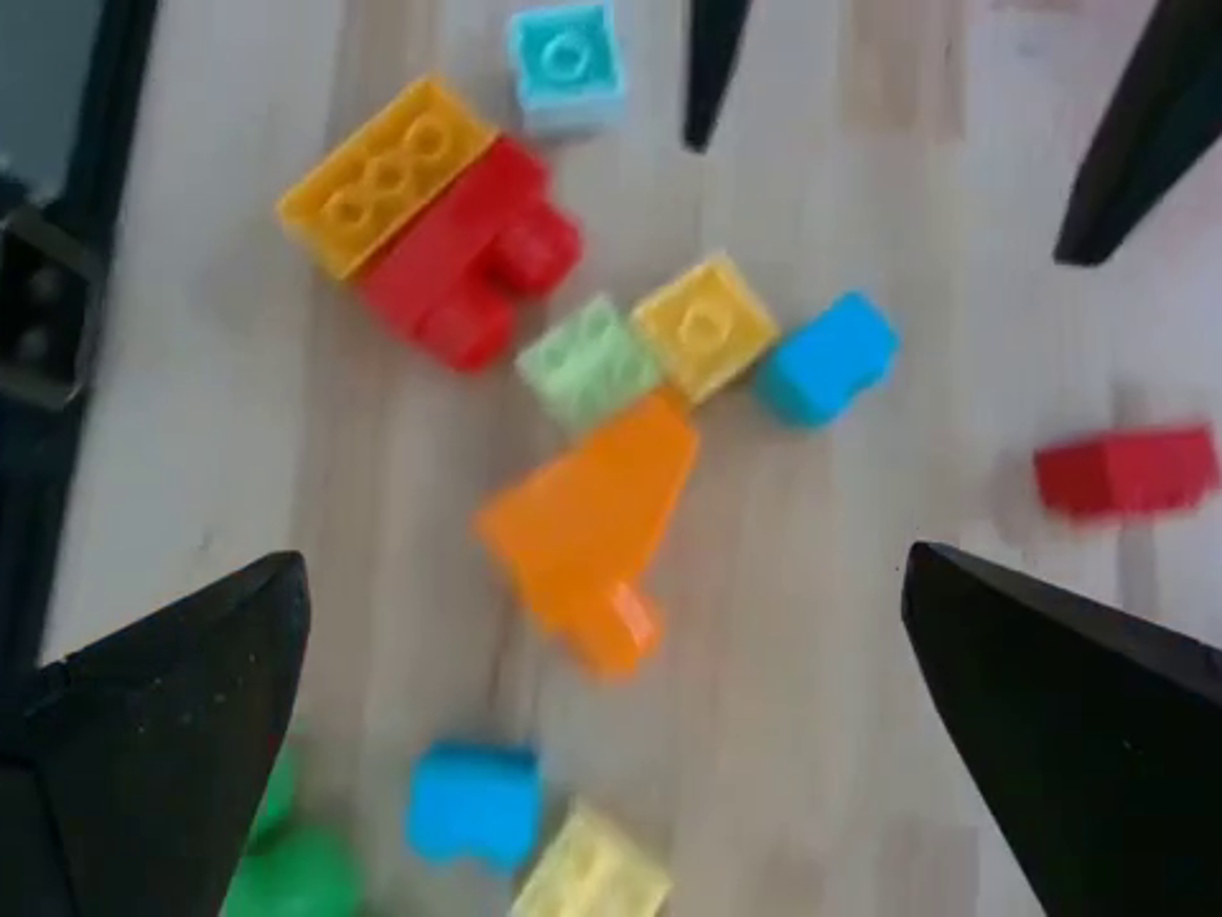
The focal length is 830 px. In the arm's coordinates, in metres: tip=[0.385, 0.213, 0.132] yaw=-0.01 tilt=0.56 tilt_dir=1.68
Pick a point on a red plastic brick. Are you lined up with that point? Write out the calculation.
Red plastic brick: pixel (1139, 472)
Where the gripper would land: (620, 610)
Gap right in the image ≈ 0.140 m
Gap up in the image ≈ 0.036 m
Image right, in the arm's axes = (cos(yaw), sin(yaw)) = (cos(-0.01), sin(-0.01)) = (1.000, -0.010)
Image up, in the arm's axes = (-sin(yaw), cos(yaw)) = (0.010, 1.000)
Move = gap right · image right + gap up · image up = 0.140 · (1.000, -0.010) + 0.036 · (0.010, 1.000) = (0.140, 0.035) m
New position = tip + move = (0.385, 0.213) + (0.140, 0.035) = (0.525, 0.248) m
Distance to move = √(0.140² + 0.035²) = 0.144 m
Lined up (within 0.02 m)? 0.144 ≥ 0.02, so no
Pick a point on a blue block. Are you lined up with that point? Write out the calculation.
Blue block: pixel (477, 780)
Where the gripper would land: (620, 610)
Gap right in the image ≈ -0.037 m
Gap up in the image ≈ -0.042 m
Image right, in the arm's axes = (cos(yaw), sin(yaw)) = (cos(-0.01), sin(-0.01)) = (1.000, -0.010)
Image up, in the arm's axes = (-sin(yaw), cos(yaw)) = (0.010, 1.000)
Move = gap right · image right + gap up · image up = -0.037 · (1.000, -0.010) + (-0.042) · (0.010, 1.000) = (-0.037, -0.042) m
New position = tip + move = (0.385, 0.213) + (-0.037, -0.042) = (0.348, 0.171) m
Distance to move = √((-0.037)² + (-0.042)²) = 0.056 m
Lined up (within 0.02 m)? 0.056 ≥ 0.02, so no
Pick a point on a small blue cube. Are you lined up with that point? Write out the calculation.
Small blue cube: pixel (826, 360)
Where the gripper would land: (620, 610)
Gap right in the image ≈ 0.056 m
Gap up in the image ≈ 0.068 m
Image right, in the arm's axes = (cos(yaw), sin(yaw)) = (cos(-0.01), sin(-0.01)) = (1.000, -0.010)
Image up, in the arm's axes = (-sin(yaw), cos(yaw)) = (0.010, 1.000)
Move = gap right · image right + gap up · image up = 0.056 · (1.000, -0.010) + 0.068 · (0.010, 1.000) = (0.057, 0.067) m
New position = tip + move = (0.385, 0.213) + (0.057, 0.067) = (0.442, 0.280) m
Distance to move = √(0.057² + 0.067²) = 0.088 m
Lined up (within 0.02 m)? 0.088 ≥ 0.02, so no
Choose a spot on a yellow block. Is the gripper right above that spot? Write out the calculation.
Yellow block: pixel (390, 166)
Where the gripper would land: (620, 610)
Gap right in the image ≈ -0.067 m
Gap up in the image ≈ 0.130 m
Image right, in the arm's axes = (cos(yaw), sin(yaw)) = (cos(-0.01), sin(-0.01)) = (1.000, -0.010)
Image up, in the arm's axes = (-sin(yaw), cos(yaw)) = (0.010, 1.000)
Move = gap right · image right + gap up · image up = -0.067 · (1.000, -0.010) + 0.130 · (0.010, 1.000) = (-0.066, 0.131) m
New position = tip + move = (0.385, 0.213) + (-0.066, 0.131) = (0.319, 0.344) m
Distance to move = √((-0.066)² + 0.131²) = 0.147 m
Lined up (within 0.02 m)? 0.147 ≥ 0.02, so no
